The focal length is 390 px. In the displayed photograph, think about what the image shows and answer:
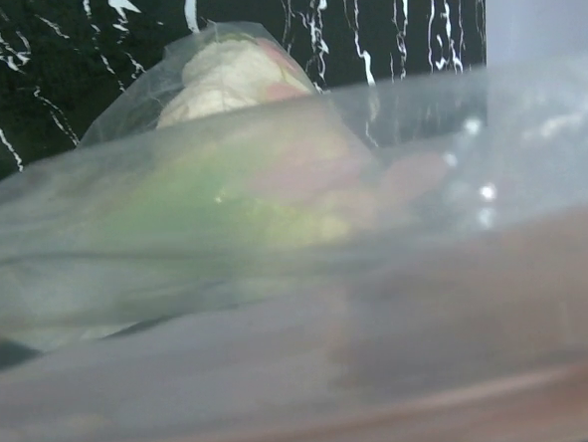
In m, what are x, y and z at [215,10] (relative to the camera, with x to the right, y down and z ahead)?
(-0.044, -0.118, 0.218)

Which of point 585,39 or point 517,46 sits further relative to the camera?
point 517,46

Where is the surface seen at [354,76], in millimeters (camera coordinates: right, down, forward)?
(47, -111, 299)

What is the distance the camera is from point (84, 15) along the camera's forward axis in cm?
17.7

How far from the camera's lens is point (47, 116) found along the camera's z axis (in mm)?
174

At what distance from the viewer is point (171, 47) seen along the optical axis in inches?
8.07

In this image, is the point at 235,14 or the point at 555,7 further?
the point at 555,7

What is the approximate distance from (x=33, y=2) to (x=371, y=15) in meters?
0.228

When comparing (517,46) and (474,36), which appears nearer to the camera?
(474,36)

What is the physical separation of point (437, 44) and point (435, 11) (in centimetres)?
2.8

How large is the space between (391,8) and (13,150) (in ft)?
0.940

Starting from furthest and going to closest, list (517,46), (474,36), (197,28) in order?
1. (517,46)
2. (474,36)
3. (197,28)

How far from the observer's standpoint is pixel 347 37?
0.943 ft

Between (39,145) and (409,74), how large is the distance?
291 millimetres

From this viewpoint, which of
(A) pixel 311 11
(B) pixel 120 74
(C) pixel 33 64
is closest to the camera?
(C) pixel 33 64

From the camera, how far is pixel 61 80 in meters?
0.176

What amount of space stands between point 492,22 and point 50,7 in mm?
434

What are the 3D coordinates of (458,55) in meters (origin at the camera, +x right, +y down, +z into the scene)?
(0.166, -0.168, 0.391)

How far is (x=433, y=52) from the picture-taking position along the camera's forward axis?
363mm

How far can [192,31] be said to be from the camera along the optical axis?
21.1 centimetres

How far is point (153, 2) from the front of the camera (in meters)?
0.196

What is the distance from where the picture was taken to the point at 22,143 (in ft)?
0.557

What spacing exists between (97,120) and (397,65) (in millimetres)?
248
